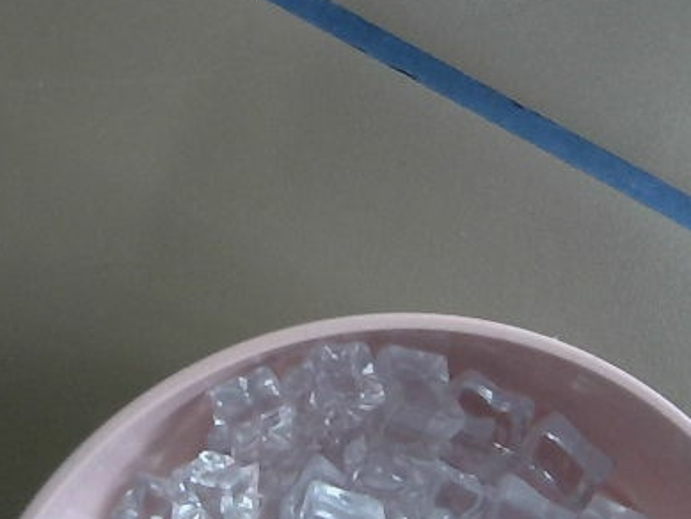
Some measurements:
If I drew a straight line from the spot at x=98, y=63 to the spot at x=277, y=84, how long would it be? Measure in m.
Approx. 0.060 m.

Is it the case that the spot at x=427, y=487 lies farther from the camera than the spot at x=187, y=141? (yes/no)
No.

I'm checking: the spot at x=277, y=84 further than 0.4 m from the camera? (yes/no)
No.

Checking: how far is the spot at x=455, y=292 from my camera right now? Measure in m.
Approx. 0.283 m.

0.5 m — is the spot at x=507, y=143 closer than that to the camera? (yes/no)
Yes.

